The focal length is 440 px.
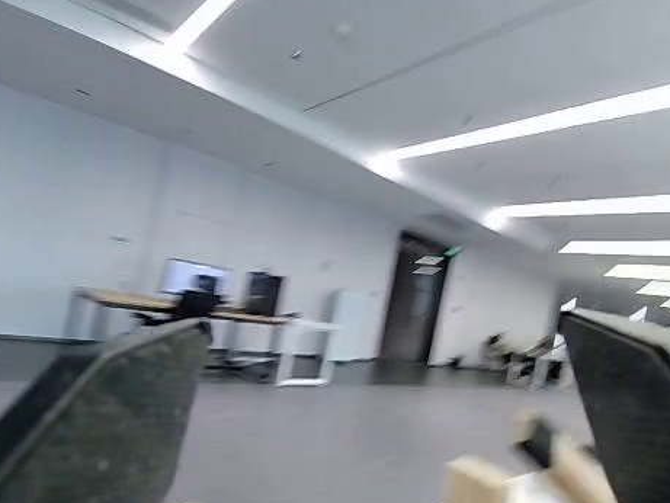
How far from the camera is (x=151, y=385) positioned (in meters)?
0.073

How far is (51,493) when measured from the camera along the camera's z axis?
5.3 cm

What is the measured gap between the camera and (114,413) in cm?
6.4

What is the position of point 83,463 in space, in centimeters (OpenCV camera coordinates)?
(-3.4, 2.8, 5.8)

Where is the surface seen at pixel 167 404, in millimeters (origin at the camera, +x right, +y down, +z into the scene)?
(-30, 28, 78)

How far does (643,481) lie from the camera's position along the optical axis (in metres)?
0.067

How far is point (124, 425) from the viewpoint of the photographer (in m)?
0.066

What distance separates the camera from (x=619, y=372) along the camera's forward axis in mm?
72

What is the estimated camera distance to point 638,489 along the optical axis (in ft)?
0.224

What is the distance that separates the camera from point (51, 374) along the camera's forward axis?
0.062 metres

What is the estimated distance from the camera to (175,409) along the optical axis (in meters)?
0.080

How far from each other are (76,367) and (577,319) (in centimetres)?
9.1

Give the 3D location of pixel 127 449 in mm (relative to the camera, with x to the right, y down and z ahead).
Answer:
(-32, 30, 66)
